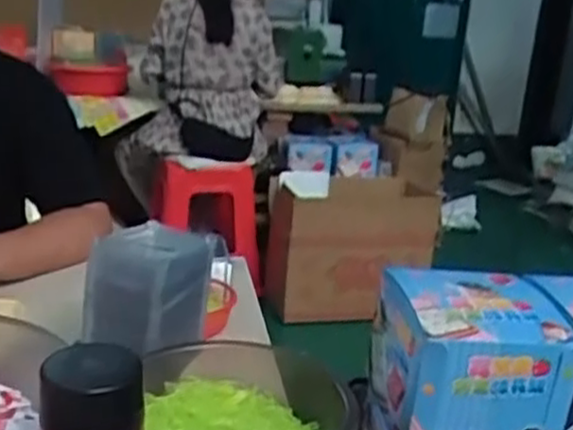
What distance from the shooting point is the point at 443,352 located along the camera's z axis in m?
0.667

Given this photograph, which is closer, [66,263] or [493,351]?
[493,351]

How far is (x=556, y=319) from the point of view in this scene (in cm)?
72.6

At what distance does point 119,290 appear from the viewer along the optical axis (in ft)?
2.476

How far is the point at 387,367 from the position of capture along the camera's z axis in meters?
0.762

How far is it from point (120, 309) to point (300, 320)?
7.308 ft

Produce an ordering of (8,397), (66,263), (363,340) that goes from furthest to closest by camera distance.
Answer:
(363,340)
(66,263)
(8,397)

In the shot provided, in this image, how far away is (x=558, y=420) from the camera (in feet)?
2.320

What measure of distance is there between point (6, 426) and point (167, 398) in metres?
0.153

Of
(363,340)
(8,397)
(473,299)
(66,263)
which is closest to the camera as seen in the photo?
(8,397)

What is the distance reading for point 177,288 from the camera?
0.781 meters

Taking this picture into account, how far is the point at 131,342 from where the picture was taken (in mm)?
773

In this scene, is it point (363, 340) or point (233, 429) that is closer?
point (233, 429)

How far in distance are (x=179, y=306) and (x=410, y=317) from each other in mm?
253

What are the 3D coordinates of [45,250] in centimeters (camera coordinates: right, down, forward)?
(-37.5, 5.6, 115.0)

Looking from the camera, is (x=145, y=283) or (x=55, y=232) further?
(x=55, y=232)

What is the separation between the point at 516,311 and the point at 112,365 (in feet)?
1.337

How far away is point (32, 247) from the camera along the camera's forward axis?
112.8 cm

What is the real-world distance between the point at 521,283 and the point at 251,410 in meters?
0.317

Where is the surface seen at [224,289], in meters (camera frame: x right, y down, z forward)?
(-0.087, 0.105, 1.049)

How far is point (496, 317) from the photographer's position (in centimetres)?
71.9

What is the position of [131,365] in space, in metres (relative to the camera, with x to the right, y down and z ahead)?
(-0.108, 0.105, 0.516)

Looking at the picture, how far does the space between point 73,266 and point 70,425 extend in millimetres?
718
